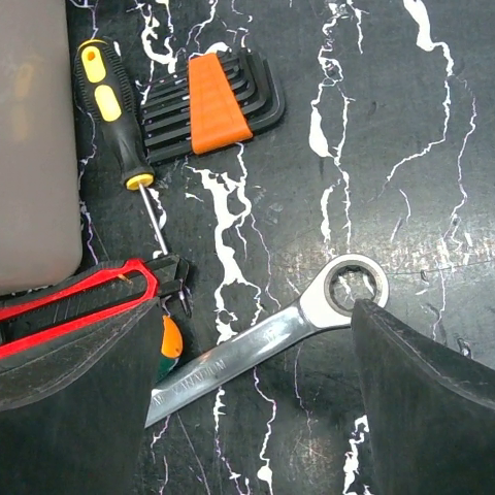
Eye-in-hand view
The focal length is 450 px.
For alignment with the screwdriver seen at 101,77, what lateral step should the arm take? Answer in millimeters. Something like 80 millimeters to the left.
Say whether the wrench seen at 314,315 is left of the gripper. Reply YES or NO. NO
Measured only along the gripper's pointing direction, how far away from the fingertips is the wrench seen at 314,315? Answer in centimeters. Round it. That'd be 3 centimeters.
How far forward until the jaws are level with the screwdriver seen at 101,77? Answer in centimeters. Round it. About 14 centimeters.
